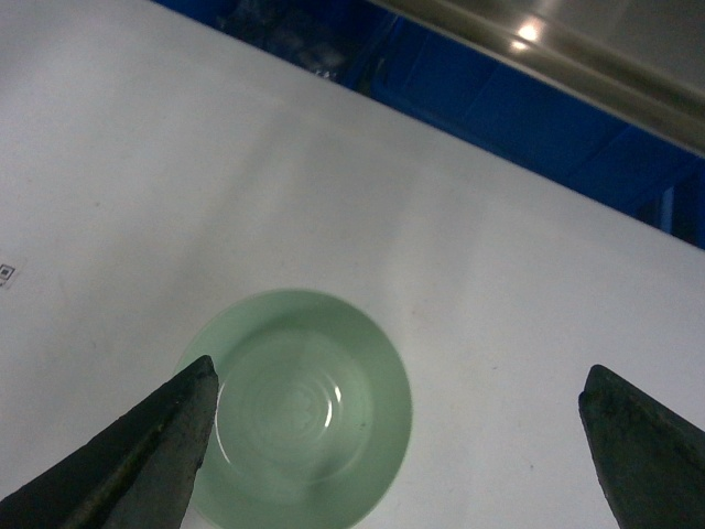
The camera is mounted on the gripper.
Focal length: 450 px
Query: Forward distance along the tool axis, fingertips to the green bowl at x=299, y=402?
Result: 9.8cm forward.
Query: lateral offset of the green bowl at x=299, y=402 from the end effector's fingertips.
Result: That's 4.5cm to the left.
